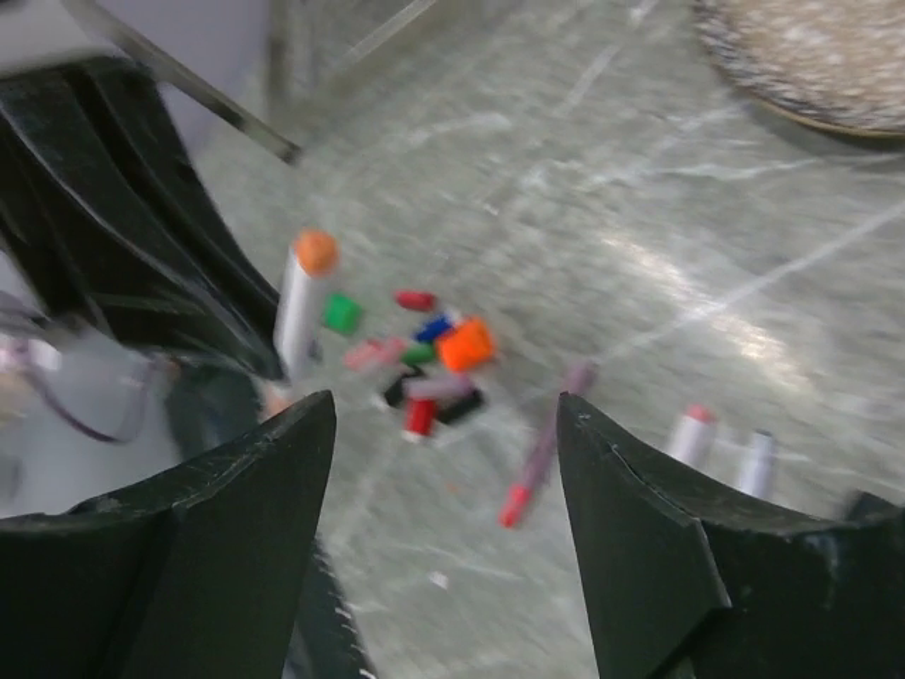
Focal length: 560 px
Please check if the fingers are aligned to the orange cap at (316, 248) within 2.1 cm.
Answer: no
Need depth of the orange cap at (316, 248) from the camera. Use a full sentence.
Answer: Seen from the camera, the orange cap at (316, 248) lies at a depth of 15.6 cm.
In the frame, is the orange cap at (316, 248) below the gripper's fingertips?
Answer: No.
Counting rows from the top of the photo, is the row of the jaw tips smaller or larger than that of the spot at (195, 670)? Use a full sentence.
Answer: The row number is smaller for the jaw tips.
